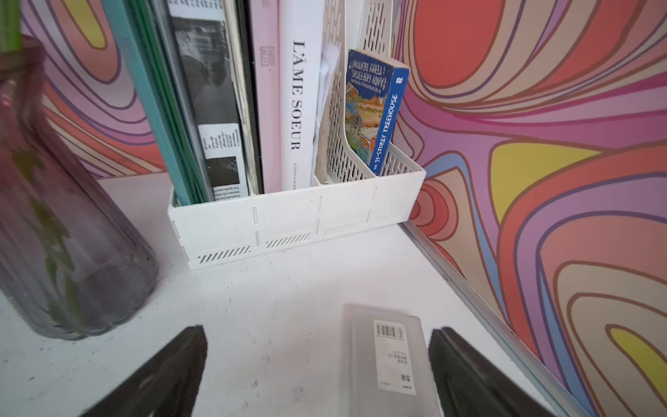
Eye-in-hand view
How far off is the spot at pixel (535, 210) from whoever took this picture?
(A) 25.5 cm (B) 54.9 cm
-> A
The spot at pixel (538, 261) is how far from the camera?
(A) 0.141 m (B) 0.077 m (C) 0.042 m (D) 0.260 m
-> D
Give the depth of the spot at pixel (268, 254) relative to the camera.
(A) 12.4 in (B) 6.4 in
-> A
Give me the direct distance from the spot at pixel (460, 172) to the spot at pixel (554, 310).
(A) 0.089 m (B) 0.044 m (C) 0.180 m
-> C
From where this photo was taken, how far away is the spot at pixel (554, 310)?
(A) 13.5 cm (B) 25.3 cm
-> B
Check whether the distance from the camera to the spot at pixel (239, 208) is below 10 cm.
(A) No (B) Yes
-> A
